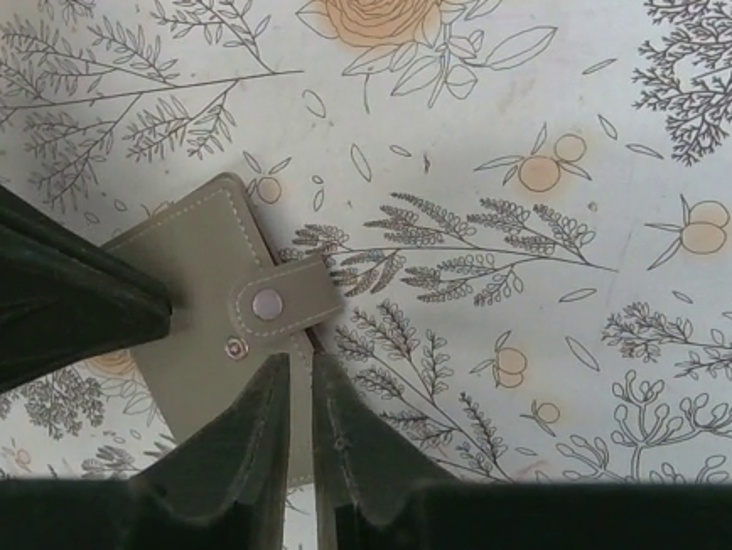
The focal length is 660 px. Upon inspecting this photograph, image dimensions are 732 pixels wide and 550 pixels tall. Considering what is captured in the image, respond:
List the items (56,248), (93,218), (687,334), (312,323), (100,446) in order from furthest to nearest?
(100,446) → (93,218) → (312,323) → (687,334) → (56,248)

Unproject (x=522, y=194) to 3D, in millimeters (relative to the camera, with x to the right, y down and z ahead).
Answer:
(47, -24, 205)

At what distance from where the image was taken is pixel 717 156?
0.188m

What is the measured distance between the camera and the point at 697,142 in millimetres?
188

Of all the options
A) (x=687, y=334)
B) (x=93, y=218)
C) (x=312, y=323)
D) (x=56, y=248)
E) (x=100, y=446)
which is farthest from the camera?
(x=100, y=446)

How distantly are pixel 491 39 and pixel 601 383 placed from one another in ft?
0.359

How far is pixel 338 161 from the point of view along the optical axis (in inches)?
8.66

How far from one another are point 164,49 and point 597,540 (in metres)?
0.233

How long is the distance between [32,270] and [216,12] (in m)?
0.108

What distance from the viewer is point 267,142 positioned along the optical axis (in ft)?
0.741

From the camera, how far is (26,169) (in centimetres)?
26.1

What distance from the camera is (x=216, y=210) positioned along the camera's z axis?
0.690ft

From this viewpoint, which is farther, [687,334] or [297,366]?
[297,366]

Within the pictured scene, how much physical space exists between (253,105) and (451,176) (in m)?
0.072

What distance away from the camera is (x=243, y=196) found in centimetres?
22.1

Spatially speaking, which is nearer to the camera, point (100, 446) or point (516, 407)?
point (516, 407)

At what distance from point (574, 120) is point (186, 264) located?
0.129 m

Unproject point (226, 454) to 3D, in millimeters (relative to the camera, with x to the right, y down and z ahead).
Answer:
(-19, 25, 89)

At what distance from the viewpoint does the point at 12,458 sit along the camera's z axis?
0.998 feet

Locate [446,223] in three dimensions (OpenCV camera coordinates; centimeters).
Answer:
(2.5, -1.6, 21.4)

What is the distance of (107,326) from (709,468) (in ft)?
0.613

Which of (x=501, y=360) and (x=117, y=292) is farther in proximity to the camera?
(x=501, y=360)

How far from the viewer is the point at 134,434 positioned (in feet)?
0.906
